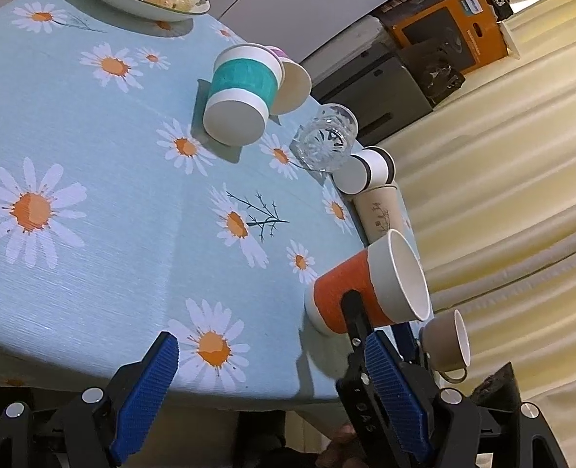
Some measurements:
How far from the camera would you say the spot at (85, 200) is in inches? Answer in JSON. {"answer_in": 5.6}
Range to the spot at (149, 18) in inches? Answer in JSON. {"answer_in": 9.7}
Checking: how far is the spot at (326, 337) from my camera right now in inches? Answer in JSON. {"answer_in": 10.1}
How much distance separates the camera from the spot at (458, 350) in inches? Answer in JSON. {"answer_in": 14.8}
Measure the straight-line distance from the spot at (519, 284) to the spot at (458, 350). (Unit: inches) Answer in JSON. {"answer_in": 26.7}
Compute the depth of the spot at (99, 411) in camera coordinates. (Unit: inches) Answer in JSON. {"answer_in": 2.3}
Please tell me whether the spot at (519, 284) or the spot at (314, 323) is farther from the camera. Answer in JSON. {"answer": "spot at (519, 284)"}
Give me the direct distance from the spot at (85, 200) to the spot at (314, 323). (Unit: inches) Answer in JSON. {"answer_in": 7.8}
